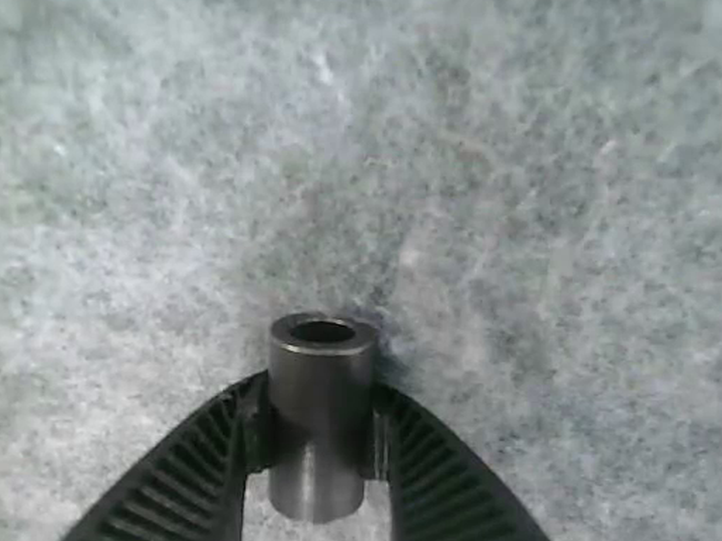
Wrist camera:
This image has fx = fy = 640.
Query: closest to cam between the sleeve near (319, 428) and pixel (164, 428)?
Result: the sleeve near (319, 428)
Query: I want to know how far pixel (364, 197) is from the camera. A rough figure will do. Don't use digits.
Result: eleven centimetres
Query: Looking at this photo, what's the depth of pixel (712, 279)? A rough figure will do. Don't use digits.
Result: twelve centimetres
